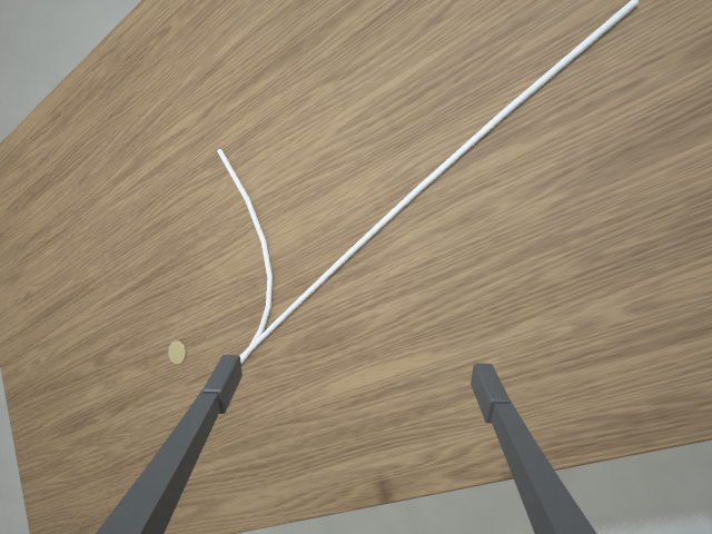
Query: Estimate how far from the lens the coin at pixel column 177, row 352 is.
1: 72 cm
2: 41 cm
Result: 2
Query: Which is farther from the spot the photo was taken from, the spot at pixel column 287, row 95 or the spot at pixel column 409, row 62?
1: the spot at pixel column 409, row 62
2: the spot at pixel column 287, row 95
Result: 2
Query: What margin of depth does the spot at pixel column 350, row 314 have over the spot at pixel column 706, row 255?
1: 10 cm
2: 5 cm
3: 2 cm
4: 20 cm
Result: 1
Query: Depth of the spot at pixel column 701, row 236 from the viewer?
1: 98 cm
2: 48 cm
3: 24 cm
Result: 3
